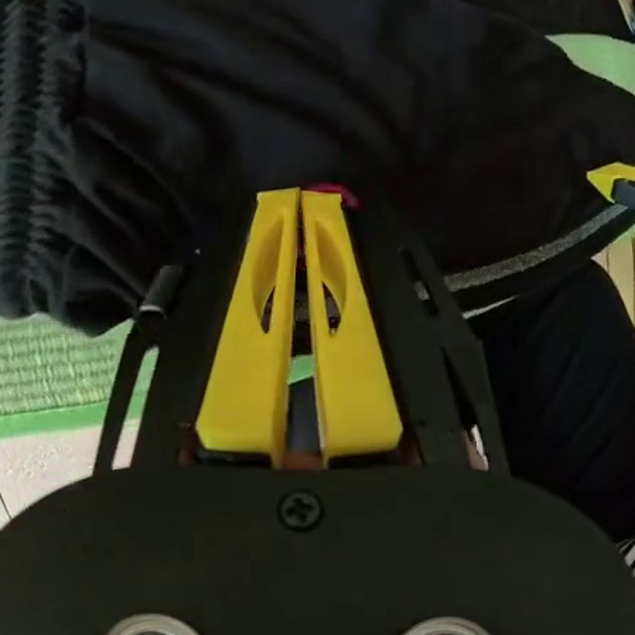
Could you estimate how far point (450, 222) is from the camera, in meters? No need to be exact.

0.28 m

Next: depth of point (632, 282) minus depth of point (434, 50). [meters] No need to be exact.

1.23 m

From where this photo was taken, how far away is point (316, 103), in meters? No need to be exact.

0.22 m

How far away from the viewer does point (2, 430) sit, in meters? No need to be exact.

0.18 m

Point (222, 174) and point (553, 383): which is further from the camera?

Point (553, 383)

